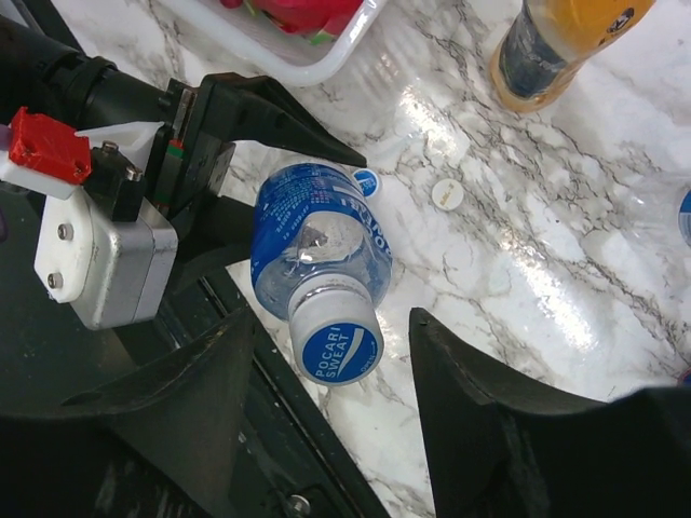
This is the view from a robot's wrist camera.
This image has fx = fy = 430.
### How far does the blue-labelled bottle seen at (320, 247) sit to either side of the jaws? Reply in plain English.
It's 0.5 centimeters left.

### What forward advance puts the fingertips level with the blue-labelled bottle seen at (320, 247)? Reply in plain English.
It's 2.9 centimeters.

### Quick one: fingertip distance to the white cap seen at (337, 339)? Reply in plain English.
Roughly 1.6 centimeters.

